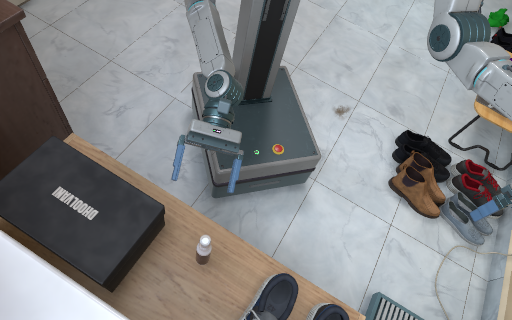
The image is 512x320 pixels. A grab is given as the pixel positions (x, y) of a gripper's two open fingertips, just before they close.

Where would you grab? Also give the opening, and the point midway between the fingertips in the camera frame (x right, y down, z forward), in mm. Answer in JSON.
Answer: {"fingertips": [[193, 245], [215, 248]], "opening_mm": 47, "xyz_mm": [-109, 186, 762]}

